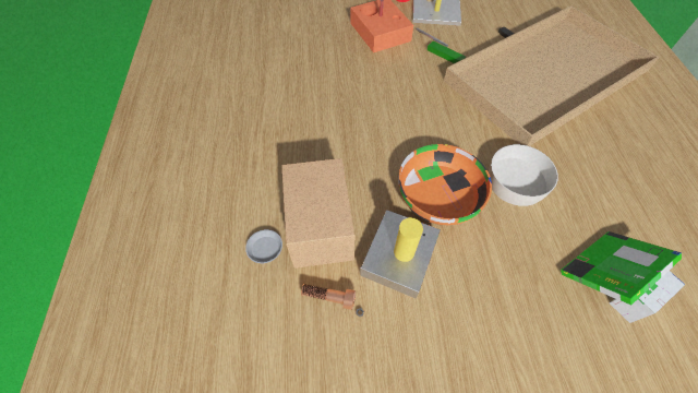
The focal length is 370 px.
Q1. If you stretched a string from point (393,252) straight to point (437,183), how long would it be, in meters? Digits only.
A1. 0.151

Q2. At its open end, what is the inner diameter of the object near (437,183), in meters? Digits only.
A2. 0.129

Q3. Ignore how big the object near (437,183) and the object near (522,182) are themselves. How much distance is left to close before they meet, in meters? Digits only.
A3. 0.010

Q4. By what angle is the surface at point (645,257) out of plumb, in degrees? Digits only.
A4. 52

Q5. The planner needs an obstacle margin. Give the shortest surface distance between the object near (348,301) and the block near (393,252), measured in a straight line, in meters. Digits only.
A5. 0.026

